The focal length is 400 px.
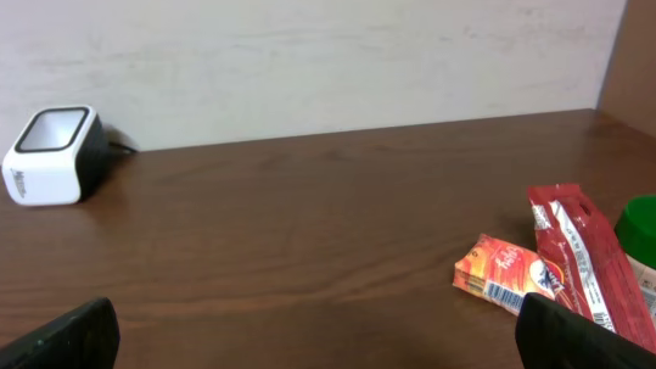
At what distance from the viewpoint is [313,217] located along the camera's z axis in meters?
0.427

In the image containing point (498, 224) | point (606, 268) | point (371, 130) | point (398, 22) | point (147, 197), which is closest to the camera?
point (606, 268)

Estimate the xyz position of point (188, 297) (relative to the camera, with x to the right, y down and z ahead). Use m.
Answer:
(-0.119, 0.096, 0.330)

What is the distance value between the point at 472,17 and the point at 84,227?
1.866ft

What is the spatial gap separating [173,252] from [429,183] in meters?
0.299

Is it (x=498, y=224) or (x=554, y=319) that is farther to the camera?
(x=498, y=224)

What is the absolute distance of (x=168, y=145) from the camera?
0.583 meters

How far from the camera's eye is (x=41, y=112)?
0.484 metres

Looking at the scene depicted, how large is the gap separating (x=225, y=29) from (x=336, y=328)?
405mm

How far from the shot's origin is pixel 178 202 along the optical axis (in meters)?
0.457

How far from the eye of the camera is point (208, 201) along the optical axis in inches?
18.05

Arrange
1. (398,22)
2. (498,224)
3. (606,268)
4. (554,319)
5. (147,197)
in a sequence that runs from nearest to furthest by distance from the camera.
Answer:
1. (554,319)
2. (606,268)
3. (498,224)
4. (147,197)
5. (398,22)

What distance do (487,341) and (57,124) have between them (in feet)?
1.697

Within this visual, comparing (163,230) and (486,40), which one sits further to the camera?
(486,40)

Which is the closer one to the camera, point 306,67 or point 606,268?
point 606,268

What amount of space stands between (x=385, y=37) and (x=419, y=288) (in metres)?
0.369

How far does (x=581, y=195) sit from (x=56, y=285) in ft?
1.498

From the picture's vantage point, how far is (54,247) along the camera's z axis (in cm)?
39.0

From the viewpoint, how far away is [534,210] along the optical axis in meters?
0.322

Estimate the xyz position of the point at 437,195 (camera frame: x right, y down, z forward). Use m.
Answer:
(0.126, 0.013, 0.459)

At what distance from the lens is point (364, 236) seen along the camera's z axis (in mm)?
395

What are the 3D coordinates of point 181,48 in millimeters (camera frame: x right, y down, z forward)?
(-194, -181, 517)

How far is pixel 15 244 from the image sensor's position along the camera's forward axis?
0.398 m
